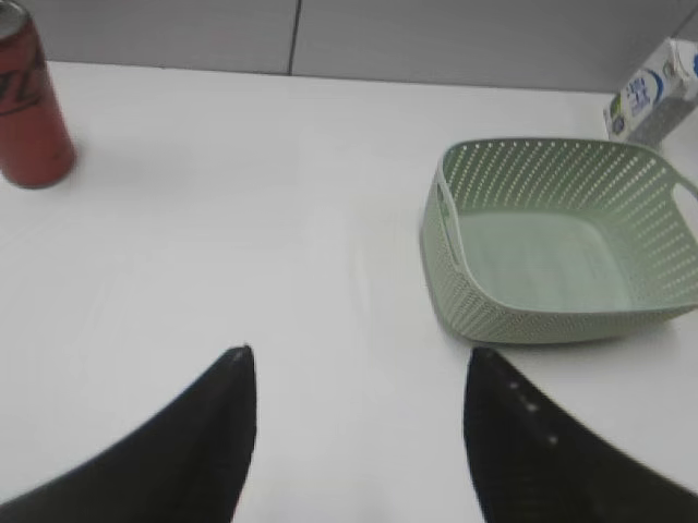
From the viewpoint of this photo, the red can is 0.349 metres away.
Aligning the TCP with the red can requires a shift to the left.
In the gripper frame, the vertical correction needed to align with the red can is 0.035 metres up.
